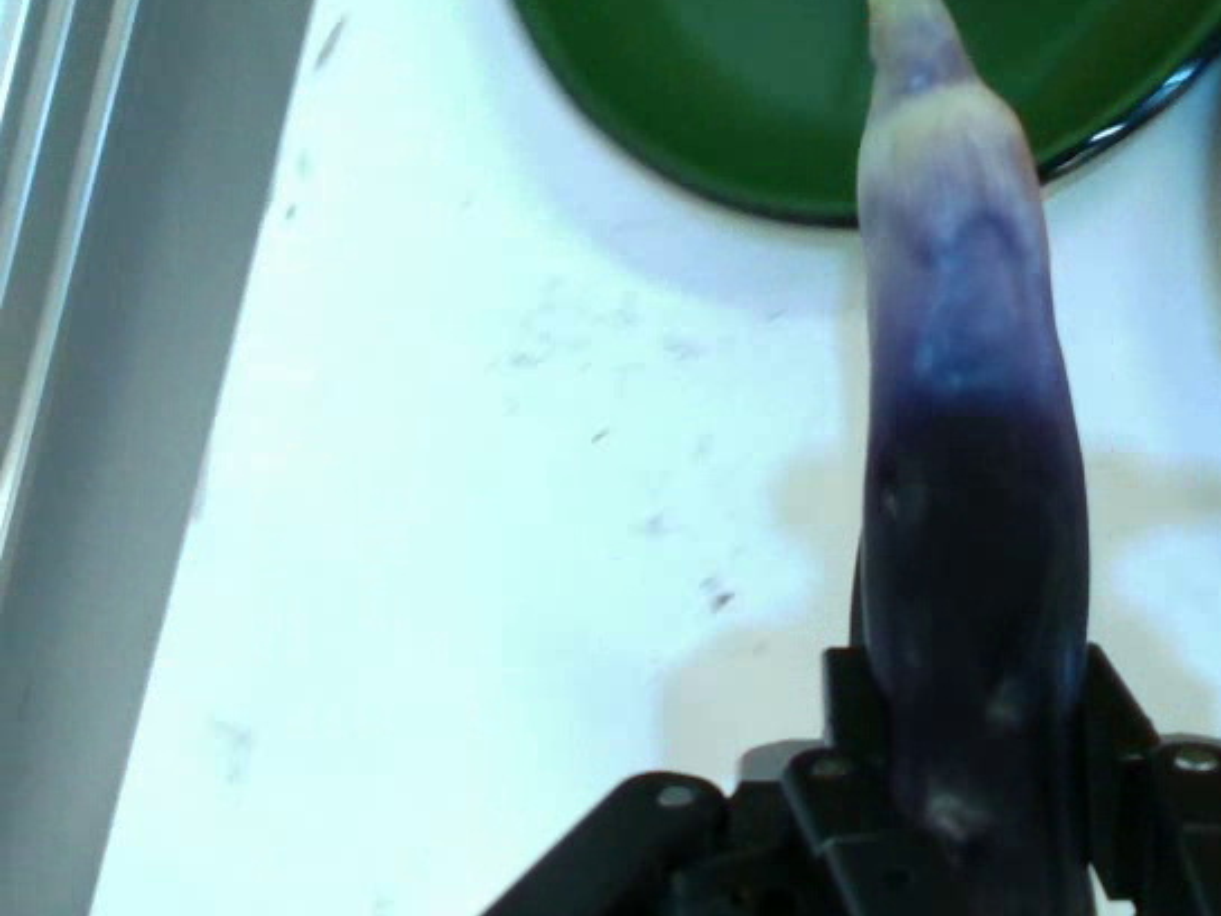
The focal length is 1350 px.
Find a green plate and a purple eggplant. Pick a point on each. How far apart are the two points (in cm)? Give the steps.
Green plate: pixel (720, 61), depth ≈ 38.8 cm
Purple eggplant: pixel (973, 522), depth ≈ 16.0 cm
Gap across the image ≈ 12.9 cm
Depth gap = 38.8 - 16.0 = 22.8 cm
Straight-line distance = √(gap across the image² + depth gap²) = √(12.9² + 22.8²) = 26.2 cm
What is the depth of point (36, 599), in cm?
44.7
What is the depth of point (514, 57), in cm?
41.7
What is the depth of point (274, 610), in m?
0.443
